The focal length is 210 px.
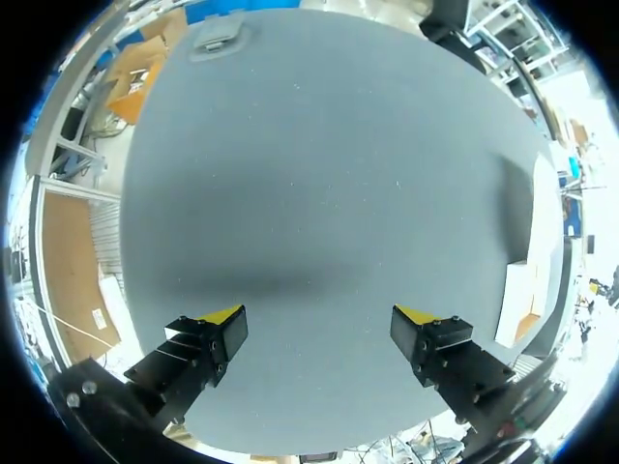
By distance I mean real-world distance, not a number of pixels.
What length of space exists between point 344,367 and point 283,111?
26.3cm

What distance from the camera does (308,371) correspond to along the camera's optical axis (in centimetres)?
17.2

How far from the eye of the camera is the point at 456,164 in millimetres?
200

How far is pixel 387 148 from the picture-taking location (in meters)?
0.183

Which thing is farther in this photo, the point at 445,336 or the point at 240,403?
the point at 240,403

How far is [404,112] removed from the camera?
18.8 centimetres

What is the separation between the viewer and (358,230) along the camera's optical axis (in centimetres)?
17.8

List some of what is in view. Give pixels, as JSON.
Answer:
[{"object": "box", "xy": [522, 303]}]

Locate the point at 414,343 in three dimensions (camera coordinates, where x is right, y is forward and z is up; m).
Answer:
(0.044, 0.078, -0.049)

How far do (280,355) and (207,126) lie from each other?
0.762ft

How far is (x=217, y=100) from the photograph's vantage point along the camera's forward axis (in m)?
0.154

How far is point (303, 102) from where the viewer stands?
169 millimetres

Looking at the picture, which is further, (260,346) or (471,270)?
(471,270)

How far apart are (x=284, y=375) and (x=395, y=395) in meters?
0.150

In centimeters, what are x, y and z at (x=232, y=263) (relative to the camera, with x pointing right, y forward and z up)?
(-7.3, 16.1, -2.1)

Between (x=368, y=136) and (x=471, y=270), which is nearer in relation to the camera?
(x=368, y=136)

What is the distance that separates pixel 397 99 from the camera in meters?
0.187

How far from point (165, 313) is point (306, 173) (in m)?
0.193
